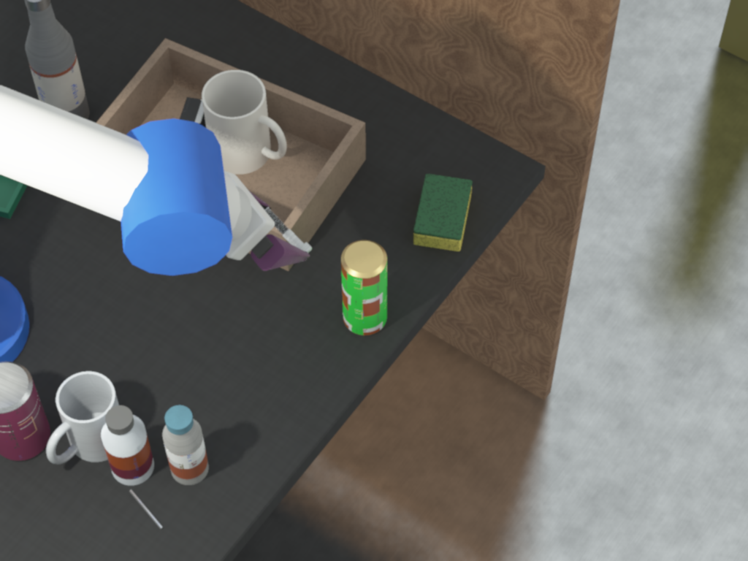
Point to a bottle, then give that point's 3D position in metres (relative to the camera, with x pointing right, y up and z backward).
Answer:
(127, 446), at (-0.271, -0.183, -1.762)

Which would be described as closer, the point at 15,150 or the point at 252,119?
the point at 15,150

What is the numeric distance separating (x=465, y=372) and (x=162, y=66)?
930 mm

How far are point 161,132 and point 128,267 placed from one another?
16.95 inches

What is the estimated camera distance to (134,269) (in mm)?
1997

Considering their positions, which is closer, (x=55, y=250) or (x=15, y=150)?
(x=15, y=150)

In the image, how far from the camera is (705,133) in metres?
3.090

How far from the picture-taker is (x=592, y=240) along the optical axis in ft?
9.686

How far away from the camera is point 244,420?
73.95 inches

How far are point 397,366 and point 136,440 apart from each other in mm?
1084

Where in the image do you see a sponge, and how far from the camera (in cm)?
(443, 212), 200.5 cm

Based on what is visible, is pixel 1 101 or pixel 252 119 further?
pixel 252 119

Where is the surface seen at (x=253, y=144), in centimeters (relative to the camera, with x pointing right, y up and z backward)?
(-15.3, 17.3, -203.2)

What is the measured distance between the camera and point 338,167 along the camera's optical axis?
2005mm

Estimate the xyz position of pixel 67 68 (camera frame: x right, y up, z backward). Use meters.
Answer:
(-0.388, 0.268, -2.026)

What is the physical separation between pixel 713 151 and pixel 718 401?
54.8cm

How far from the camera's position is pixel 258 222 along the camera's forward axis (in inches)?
67.48

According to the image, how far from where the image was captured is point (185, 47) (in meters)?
2.099

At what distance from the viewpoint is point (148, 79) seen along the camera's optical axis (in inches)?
82.15
